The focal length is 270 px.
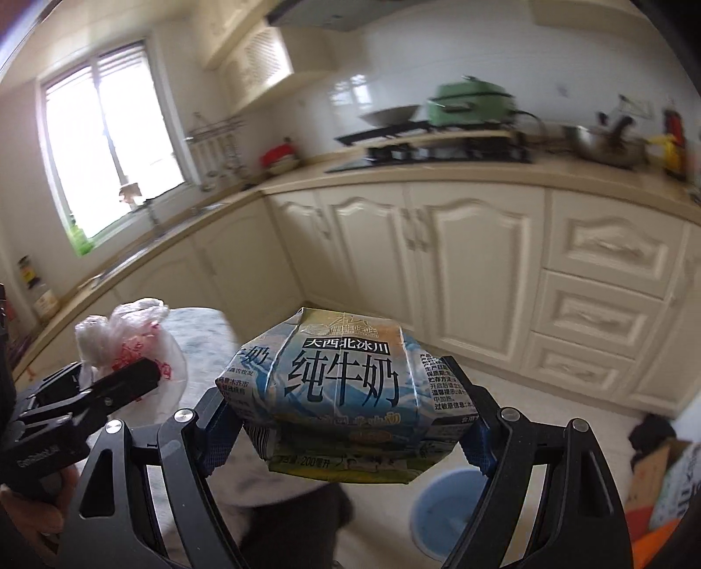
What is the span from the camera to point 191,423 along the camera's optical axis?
66 mm

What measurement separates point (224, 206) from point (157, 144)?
90.1cm

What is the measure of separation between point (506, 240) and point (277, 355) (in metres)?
0.708

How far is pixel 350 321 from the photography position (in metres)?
0.107

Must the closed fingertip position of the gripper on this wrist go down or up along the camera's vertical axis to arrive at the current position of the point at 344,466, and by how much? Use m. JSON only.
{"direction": "down", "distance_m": 0.028}

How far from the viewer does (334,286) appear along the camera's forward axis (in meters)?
1.320

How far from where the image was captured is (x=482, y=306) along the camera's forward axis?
0.788 metres

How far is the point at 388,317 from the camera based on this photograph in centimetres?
116.1

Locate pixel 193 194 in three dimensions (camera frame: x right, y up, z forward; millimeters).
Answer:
(-967, 599, 1474)

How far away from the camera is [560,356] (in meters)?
0.650

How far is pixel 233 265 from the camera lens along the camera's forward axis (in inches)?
48.22

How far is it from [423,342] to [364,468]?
1.085 m

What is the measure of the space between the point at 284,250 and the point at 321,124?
845mm

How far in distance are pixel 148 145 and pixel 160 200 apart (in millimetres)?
435

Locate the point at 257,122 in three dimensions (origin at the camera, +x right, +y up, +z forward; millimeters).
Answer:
(-626, 1201, 1630)

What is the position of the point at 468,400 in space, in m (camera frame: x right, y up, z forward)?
(0.039, -0.036, 0.074)

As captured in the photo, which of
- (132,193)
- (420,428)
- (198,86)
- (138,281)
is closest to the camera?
(420,428)

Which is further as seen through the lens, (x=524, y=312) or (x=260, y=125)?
(x=260, y=125)

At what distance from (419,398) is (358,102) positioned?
1552 mm

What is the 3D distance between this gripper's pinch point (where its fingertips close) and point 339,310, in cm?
128.8

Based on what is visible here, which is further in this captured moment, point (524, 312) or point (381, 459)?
point (524, 312)

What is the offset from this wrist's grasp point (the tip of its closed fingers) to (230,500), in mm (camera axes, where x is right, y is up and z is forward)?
(-127, -200, 81)

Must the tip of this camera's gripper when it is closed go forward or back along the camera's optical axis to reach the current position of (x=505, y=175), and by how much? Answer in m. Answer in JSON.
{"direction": "forward", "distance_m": 0.385}

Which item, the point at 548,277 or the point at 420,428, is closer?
the point at 420,428

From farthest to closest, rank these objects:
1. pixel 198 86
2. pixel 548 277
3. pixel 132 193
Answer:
pixel 198 86 → pixel 132 193 → pixel 548 277

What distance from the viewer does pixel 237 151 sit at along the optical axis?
1.606 metres

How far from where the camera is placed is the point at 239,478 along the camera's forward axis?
23.0 centimetres
